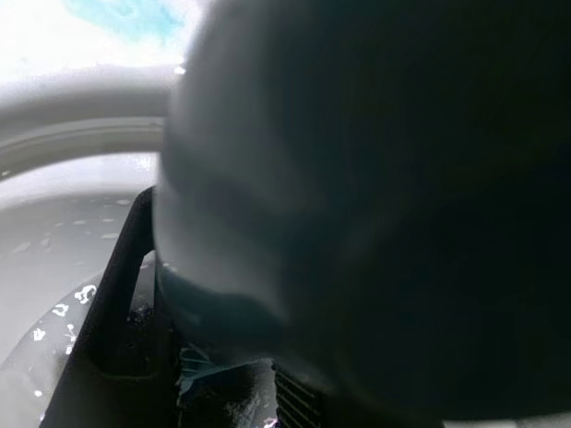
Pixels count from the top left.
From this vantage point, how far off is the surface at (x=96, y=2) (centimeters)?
16.0 cm.

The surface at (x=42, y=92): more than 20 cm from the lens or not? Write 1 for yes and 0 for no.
0

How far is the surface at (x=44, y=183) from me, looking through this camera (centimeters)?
21.9 cm.

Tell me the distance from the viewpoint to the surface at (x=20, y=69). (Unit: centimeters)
15.5 cm.

